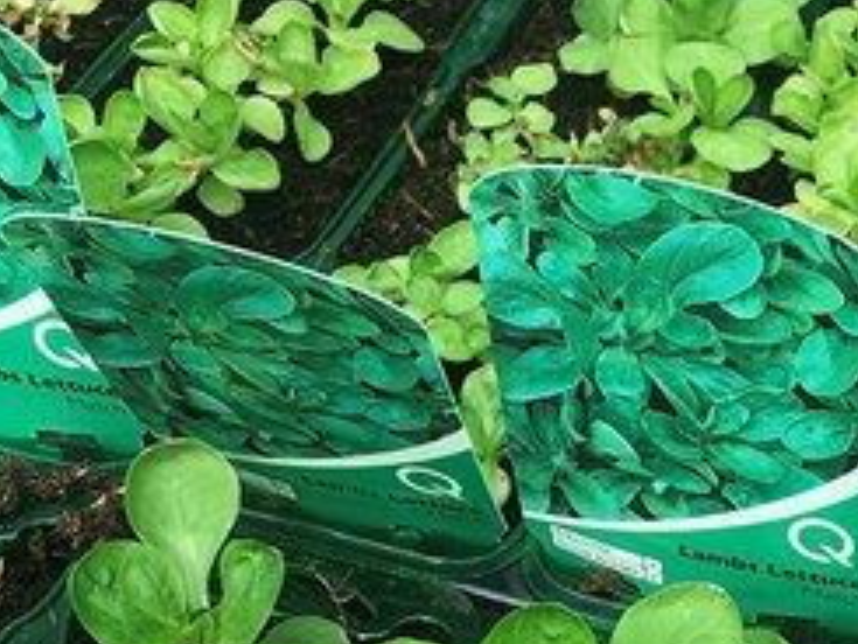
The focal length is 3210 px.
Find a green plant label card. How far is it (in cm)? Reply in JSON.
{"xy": [271, 376], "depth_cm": 54.1}
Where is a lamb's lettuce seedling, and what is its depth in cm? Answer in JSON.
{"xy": [187, 593], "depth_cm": 54.9}
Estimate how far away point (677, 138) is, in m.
0.63
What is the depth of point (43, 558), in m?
0.59
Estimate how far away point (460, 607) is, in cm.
57.6
